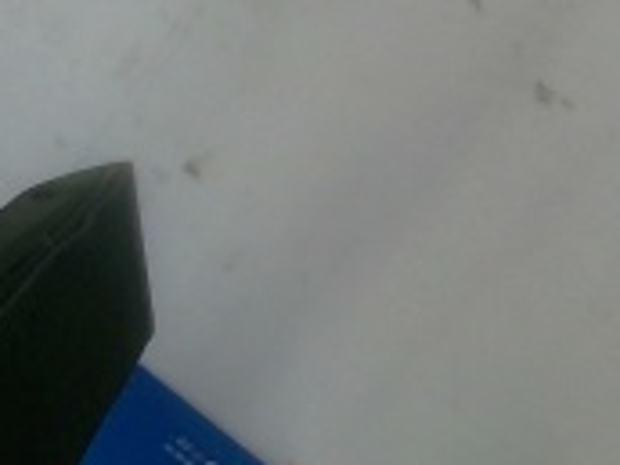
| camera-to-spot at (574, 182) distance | 30 cm |
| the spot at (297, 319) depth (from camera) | 33 cm |
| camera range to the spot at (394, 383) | 32 cm |
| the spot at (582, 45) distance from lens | 29 cm |
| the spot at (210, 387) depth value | 34 cm |
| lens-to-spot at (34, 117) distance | 34 cm |
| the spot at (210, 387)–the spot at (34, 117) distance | 13 cm |
